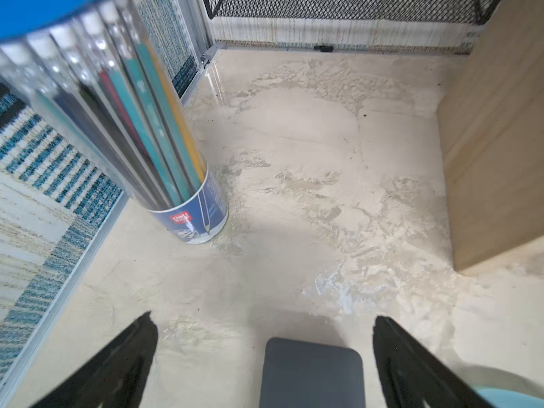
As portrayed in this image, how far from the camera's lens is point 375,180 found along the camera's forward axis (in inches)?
9.92

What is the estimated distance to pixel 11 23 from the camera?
2.84 inches

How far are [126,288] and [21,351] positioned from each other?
13.3 cm

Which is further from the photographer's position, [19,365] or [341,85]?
[341,85]

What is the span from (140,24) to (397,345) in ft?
0.551

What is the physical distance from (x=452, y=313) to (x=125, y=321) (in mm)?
278

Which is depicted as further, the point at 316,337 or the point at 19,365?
the point at 19,365

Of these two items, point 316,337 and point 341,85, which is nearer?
point 316,337

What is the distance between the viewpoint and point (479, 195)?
0.187 m

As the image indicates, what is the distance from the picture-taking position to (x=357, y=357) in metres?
0.170

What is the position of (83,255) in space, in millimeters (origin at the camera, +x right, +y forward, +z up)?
(-242, 287, -61)

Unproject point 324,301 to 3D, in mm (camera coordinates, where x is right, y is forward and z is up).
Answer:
(45, 200, -79)

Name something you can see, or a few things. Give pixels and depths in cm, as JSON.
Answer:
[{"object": "black case", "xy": [310, 374], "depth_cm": 16.8}]

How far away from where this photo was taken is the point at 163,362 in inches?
7.46

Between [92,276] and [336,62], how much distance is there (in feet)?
1.384

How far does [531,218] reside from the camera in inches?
5.43

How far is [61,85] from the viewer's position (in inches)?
3.50

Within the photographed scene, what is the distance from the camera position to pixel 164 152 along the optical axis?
0.461 feet
